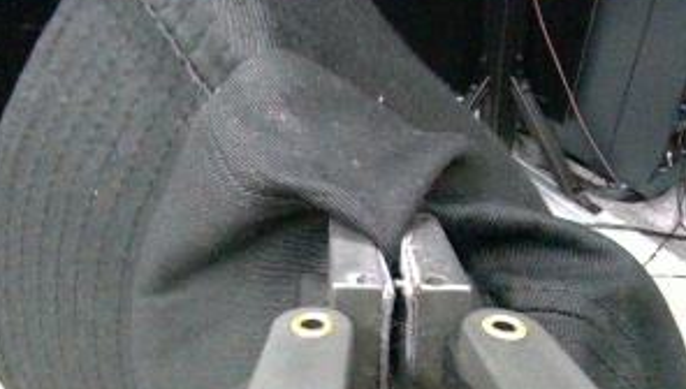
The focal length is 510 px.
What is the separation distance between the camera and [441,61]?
4.596ft

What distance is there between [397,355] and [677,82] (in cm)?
133.8

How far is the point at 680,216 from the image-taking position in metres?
1.371

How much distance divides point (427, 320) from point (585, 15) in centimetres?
137.2

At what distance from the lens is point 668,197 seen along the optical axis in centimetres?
142.3

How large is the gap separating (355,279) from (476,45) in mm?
1465

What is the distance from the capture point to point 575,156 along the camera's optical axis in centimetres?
149.8

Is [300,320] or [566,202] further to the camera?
[566,202]

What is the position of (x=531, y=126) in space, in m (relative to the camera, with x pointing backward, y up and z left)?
(-1.488, 0.199, -0.549)

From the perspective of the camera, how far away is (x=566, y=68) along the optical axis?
1.363 meters

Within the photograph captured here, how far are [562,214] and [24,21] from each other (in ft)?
4.433

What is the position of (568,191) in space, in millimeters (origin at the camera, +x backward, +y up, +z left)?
(-1481, 9, -655)

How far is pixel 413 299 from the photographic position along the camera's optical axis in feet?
0.257

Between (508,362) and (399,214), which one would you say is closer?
(508,362)

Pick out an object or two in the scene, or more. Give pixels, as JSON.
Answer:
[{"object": "hat", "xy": [300, 160]}]

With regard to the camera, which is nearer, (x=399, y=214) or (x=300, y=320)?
(x=300, y=320)

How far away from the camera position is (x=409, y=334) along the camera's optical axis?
8.1cm

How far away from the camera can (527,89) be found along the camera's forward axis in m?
1.454
